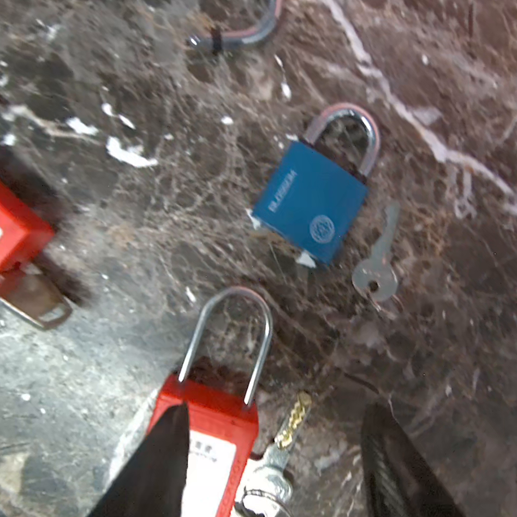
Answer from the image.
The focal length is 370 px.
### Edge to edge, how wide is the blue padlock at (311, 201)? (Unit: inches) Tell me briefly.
I'd say 1.4in.

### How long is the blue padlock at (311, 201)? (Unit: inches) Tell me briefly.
2.5in, roughly.

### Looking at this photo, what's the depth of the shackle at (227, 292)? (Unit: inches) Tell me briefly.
Estimated at 5.6in.

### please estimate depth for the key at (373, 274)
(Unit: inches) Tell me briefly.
It's roughly 6.3in from the lens.

